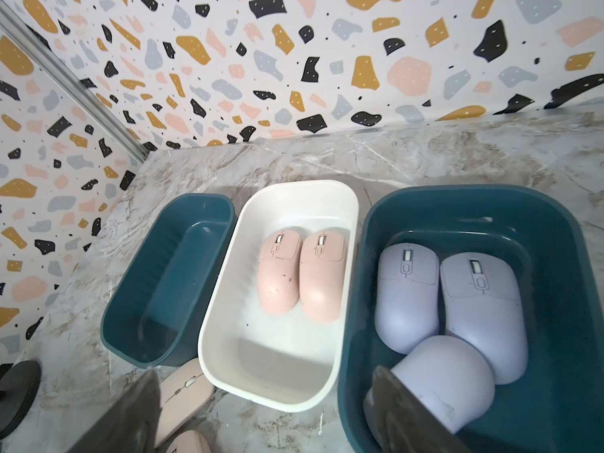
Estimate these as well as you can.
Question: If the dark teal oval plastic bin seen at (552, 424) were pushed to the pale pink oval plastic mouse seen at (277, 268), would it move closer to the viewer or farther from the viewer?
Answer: Farther

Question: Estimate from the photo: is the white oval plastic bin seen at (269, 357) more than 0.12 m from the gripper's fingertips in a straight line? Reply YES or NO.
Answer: YES

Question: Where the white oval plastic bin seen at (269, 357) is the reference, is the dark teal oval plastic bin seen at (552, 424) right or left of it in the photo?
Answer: Right

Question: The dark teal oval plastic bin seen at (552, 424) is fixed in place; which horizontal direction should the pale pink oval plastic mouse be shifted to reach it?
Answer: Right

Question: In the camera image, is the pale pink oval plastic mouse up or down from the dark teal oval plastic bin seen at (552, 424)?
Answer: Up

